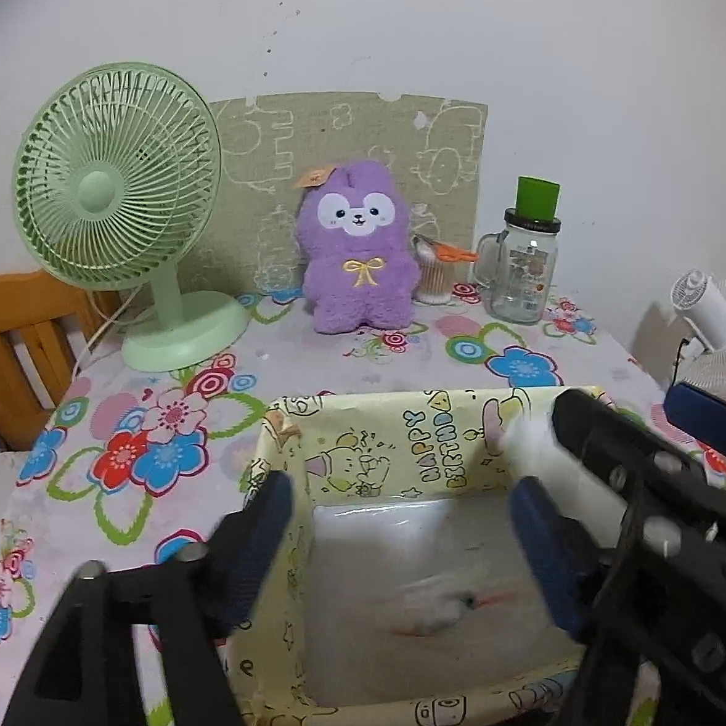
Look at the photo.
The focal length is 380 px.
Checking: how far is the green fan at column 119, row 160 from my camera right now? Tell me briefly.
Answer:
19.9 centimetres.
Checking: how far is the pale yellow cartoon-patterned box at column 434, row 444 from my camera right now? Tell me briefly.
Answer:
20.9 centimetres.
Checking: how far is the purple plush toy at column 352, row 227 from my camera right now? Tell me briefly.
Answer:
40.1 centimetres.
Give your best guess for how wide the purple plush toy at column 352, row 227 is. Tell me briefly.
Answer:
Around 12.1 centimetres across.
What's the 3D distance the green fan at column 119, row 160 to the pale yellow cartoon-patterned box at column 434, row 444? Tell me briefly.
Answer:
~31.7 centimetres
